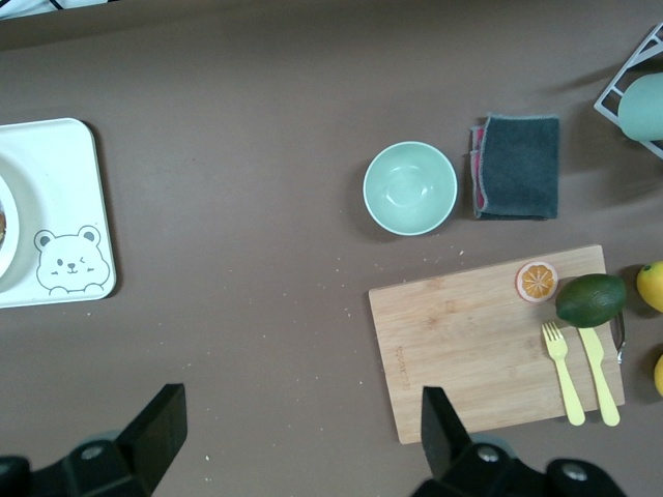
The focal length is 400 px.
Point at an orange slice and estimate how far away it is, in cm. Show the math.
Pixel: (537, 279)
Edges: (516, 282), (557, 282)
Apparent size = 557 − 516 = 41 px
Physical size ≈ 5.7 cm
Depth = focal length × physical size / apparent size = 400 × 5.7 / 41 = 55.6 cm
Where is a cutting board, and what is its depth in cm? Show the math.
Pixel: (459, 331)
Edges: (484, 268), (514, 423)
Apparent size = √((514 − 484)² + (423 − 268)²) = 158 px
Physical size ≈ 23.5 cm
Depth = focal length × physical size / apparent size = 400 × 23.5 / 158 = 59.5 cm
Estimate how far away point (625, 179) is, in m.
0.550
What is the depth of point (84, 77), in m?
0.575
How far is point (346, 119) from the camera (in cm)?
56.2
